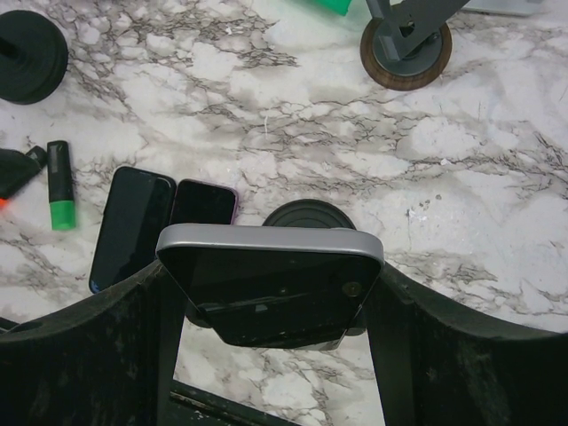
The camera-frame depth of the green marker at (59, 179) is 39.9 centimeters.
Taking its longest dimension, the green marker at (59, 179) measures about 10.5 centimeters.
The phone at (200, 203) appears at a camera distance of 38.1 centimeters.
